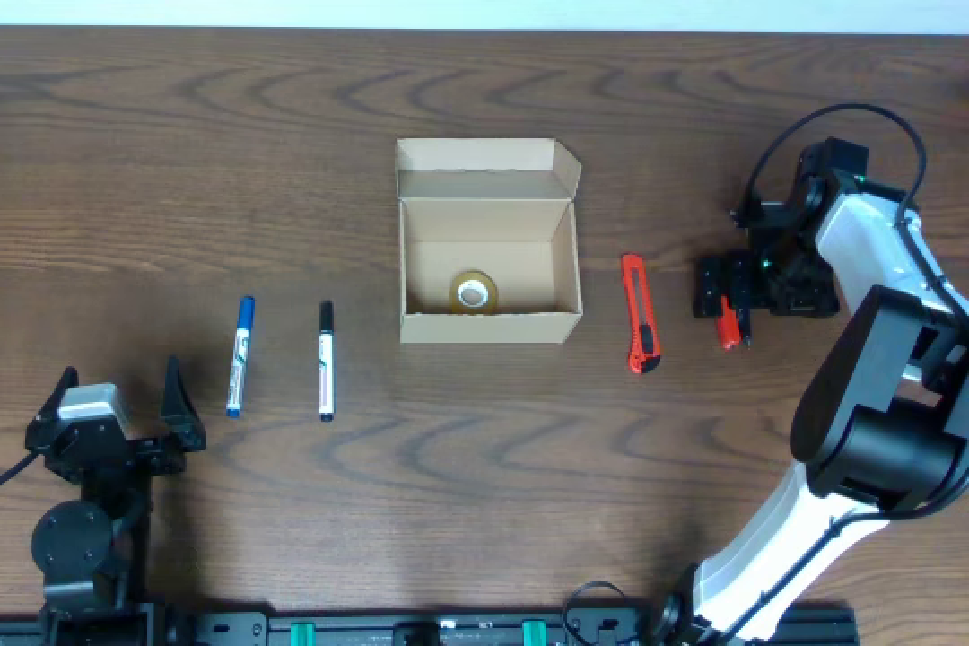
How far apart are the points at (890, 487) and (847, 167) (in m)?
0.354
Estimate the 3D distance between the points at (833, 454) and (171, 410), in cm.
49.9
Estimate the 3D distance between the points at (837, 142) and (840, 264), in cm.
18.5
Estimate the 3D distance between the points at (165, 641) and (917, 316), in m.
0.611
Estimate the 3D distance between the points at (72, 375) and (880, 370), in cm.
64.0
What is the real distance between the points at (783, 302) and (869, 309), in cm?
34.2
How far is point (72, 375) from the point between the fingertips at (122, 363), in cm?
4.6
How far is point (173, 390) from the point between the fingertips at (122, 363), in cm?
7.3
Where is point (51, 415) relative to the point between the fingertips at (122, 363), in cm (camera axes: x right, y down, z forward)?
-4.4, 4.2, -5.2
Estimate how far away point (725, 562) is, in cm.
66.7
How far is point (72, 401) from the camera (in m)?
0.745
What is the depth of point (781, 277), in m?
0.798
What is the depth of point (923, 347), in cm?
53.2
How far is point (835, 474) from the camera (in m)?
0.531
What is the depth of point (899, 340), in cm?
50.4
